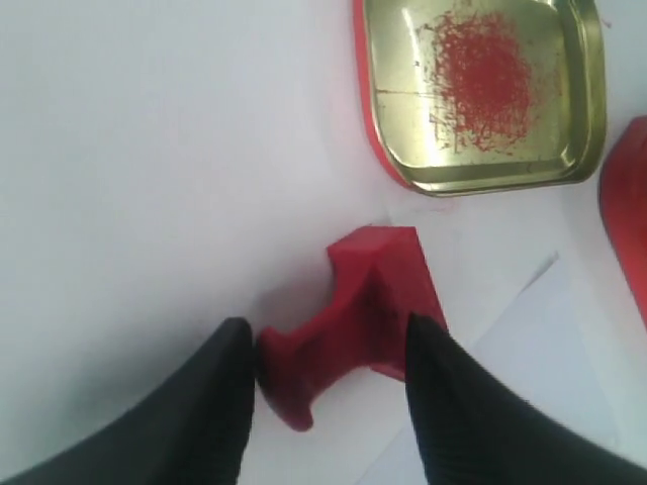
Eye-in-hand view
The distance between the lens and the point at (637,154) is 8.8 inches.
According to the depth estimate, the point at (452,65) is 6.8 inches from the camera.
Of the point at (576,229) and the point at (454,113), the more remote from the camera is the point at (576,229).
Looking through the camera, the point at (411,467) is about 6.4 inches away.
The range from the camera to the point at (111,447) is 2.7 inches.
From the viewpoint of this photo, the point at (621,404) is 9.3 inches away.
